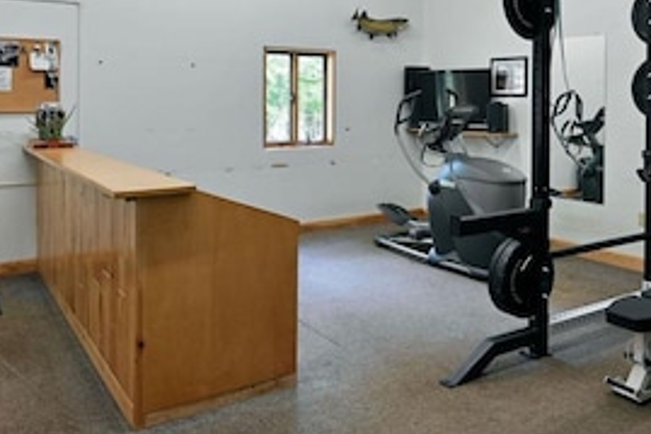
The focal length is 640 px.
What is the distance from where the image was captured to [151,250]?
2.94 metres

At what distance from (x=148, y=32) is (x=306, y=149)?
2.07 metres

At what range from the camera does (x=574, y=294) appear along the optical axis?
4.87 metres

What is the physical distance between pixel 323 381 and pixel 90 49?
3.75 m

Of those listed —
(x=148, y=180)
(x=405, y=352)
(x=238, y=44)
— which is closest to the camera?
(x=148, y=180)

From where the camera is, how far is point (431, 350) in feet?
12.6

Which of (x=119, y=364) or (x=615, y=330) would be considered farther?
(x=615, y=330)

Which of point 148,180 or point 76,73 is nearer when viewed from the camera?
point 148,180

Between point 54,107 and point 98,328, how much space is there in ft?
7.75

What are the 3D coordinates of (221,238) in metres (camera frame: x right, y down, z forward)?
(-0.48, 0.08, 3.12)

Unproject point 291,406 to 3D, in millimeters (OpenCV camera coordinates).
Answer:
(-144, 857, 3246)

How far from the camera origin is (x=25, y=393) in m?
3.48

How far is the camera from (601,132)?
5.55 meters

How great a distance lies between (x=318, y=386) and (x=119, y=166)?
1.74 metres

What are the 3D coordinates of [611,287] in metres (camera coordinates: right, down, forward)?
(2.24, 0.52, 5.00)

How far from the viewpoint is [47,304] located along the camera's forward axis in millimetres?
4827

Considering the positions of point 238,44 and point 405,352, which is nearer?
point 405,352

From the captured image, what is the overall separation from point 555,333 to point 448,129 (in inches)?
129

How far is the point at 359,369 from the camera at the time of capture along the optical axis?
3.63m

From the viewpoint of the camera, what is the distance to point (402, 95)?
753cm

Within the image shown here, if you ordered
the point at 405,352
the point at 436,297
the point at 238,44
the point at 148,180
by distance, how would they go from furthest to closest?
1. the point at 238,44
2. the point at 436,297
3. the point at 405,352
4. the point at 148,180

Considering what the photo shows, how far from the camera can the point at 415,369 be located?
11.8 ft

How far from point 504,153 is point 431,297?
8.19ft
